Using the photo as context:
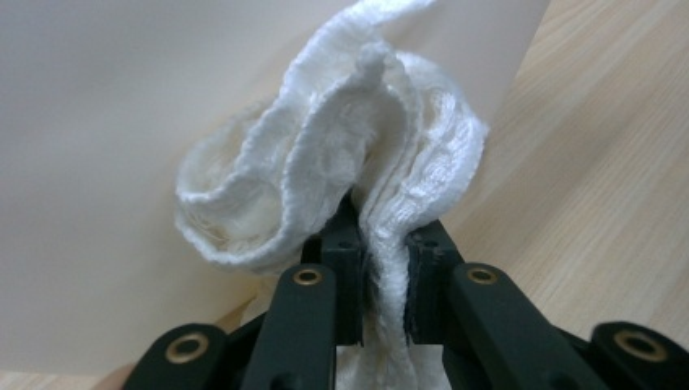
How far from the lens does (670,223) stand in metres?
0.167

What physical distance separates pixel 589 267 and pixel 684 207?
0.061 m

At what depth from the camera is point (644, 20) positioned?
24.4 cm

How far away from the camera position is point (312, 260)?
0.086 m

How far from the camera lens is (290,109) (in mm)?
84

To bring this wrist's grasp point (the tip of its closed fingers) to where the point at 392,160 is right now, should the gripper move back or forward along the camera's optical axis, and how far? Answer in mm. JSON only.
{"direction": "back", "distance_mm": 27}

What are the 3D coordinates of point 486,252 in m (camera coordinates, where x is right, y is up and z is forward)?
(0.068, -0.027, 0.169)

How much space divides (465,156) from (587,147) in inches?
6.10

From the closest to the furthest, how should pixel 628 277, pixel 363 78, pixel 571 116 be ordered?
pixel 363 78 → pixel 628 277 → pixel 571 116

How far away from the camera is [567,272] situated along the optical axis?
160mm

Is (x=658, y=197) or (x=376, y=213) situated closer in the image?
(x=376, y=213)

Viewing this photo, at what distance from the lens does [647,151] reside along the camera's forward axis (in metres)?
0.189

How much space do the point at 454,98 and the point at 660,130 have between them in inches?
7.32

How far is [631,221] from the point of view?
169 mm

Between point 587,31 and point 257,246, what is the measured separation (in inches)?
10.90

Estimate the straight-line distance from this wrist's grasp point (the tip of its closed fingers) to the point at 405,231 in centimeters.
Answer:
2.9

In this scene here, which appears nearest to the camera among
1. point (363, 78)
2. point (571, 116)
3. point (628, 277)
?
point (363, 78)

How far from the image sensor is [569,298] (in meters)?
0.154

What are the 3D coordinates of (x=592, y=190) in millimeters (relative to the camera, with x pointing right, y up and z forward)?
(127, 2, 180)

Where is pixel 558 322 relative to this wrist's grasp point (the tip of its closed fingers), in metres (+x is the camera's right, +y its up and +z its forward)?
(0.081, -0.047, 0.036)

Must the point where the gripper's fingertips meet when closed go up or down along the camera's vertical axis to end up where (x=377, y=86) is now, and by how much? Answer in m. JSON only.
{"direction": "up", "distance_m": 0.033}

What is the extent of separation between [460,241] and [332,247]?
11.2 centimetres

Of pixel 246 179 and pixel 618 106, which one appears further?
pixel 618 106

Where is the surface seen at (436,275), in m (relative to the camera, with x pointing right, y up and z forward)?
(0.020, -0.018, 0.078)

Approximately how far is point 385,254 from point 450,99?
4.0 centimetres

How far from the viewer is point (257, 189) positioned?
0.089 meters
